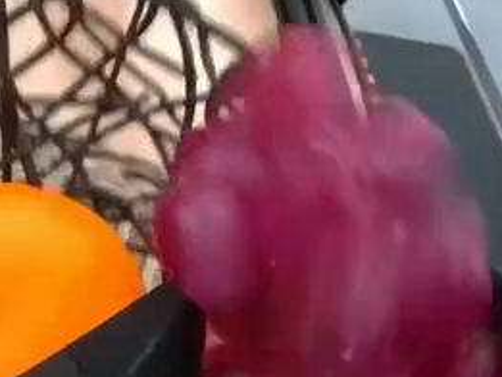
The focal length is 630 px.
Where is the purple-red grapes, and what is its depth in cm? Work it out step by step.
Pixel: (322, 262)
Edges: (181, 289), (488, 272)
Apparent span = √((488 - 181)² + (289 - 272)²) = 307 px
Real span ≈ 4.5 cm
Distance = focal length · real span / apparent span = 630 · 4.5 / 307 = 9.2 cm
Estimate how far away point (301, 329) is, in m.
0.088
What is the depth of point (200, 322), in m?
0.096
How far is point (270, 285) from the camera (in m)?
0.092
